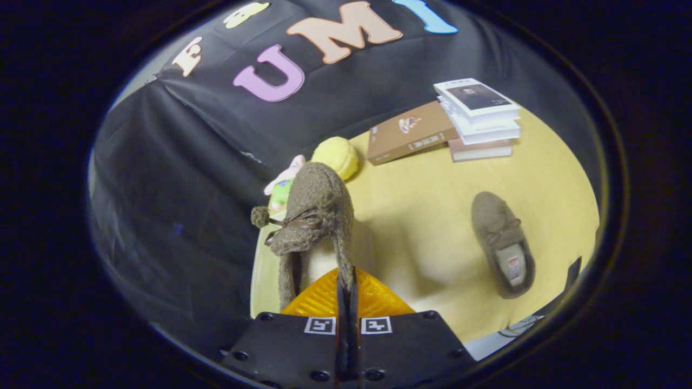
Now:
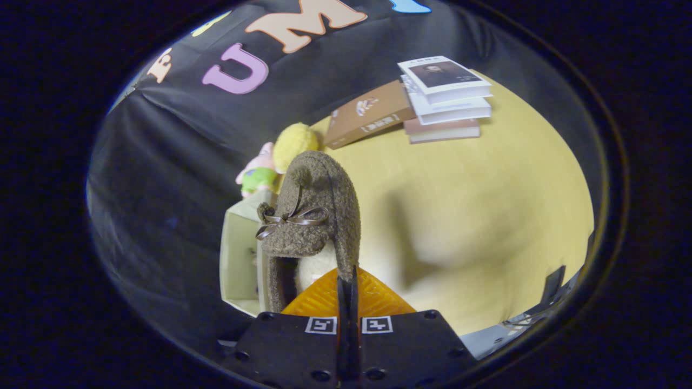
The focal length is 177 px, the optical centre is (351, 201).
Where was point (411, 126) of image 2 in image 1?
[454, 145]
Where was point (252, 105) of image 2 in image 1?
[282, 114]
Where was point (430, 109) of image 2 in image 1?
[473, 130]
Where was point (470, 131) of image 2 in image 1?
[504, 150]
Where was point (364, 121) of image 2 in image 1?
[411, 139]
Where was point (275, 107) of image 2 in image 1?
[306, 120]
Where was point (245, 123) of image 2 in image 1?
[272, 134]
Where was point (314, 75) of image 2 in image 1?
[349, 91]
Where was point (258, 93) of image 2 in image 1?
[290, 103]
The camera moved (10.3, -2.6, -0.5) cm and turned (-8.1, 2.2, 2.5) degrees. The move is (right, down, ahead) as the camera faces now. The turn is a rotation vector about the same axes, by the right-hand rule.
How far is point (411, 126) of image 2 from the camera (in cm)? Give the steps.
Match in image 1: (454, 145)
Lens distortion: too large to triangulate
Depth by eye ≈ 36.4 cm
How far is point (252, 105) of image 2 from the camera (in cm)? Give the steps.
Match in image 1: (282, 114)
Lens distortion: too large to triangulate
Depth by eye ≈ 67.5 cm
